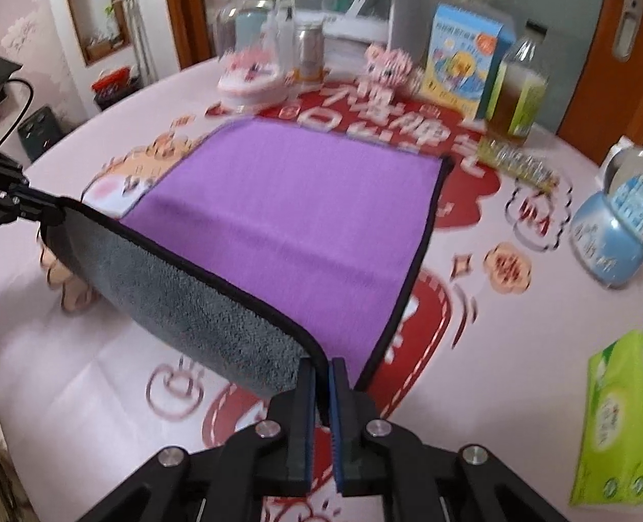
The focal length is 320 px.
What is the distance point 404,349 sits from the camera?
21.0cm

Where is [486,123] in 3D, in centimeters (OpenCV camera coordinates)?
(25.0, -21.4, 39.6)

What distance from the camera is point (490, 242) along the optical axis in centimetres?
27.0

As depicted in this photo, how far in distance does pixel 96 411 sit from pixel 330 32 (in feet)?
2.176

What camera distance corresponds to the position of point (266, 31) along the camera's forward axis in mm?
344

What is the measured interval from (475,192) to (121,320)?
0.372 metres

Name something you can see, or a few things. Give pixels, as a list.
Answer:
- snow globe (626, 220)
- tissue pack (626, 419)

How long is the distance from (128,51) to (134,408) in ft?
5.847

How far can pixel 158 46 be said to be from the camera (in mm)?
1208

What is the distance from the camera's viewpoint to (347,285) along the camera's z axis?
9.32 inches

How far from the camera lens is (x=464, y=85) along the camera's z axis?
403mm

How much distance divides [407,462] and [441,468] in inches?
0.47

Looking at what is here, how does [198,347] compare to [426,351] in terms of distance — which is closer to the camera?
[198,347]

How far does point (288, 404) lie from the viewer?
9.0cm

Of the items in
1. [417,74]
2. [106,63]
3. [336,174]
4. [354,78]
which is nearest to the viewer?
[336,174]

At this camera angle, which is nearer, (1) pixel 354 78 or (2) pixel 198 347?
(2) pixel 198 347

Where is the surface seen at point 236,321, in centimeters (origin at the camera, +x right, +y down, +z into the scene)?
(-4.1, 2.9, 14.5)

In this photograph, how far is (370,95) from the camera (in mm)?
448
